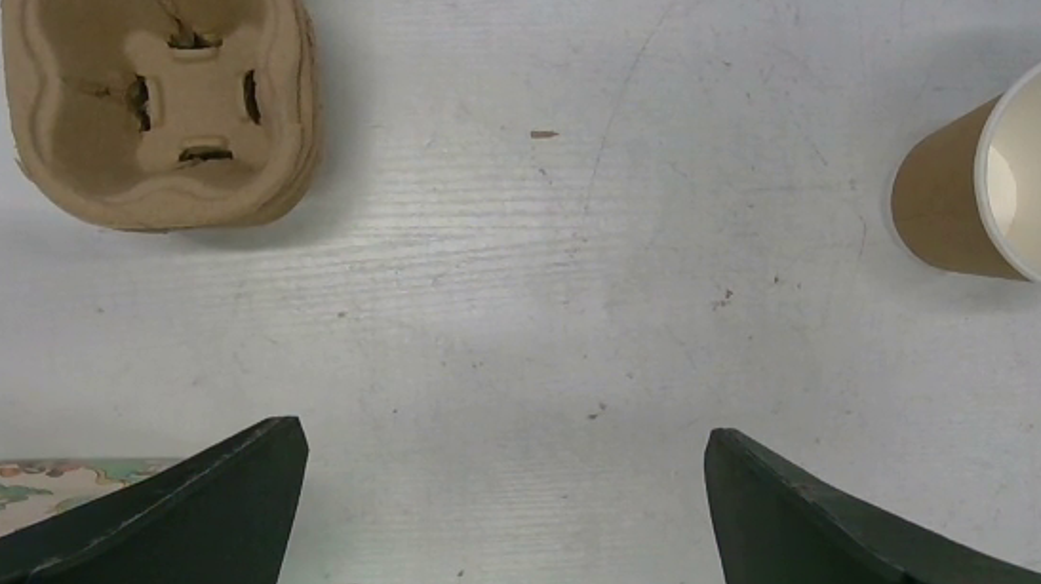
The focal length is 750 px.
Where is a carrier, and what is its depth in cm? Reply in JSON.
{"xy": [160, 71], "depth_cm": 30.3}
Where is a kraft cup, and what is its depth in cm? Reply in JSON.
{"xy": [1017, 175], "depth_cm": 34.6}
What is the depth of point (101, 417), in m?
0.344
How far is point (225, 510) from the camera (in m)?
0.114
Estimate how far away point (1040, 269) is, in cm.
30.1
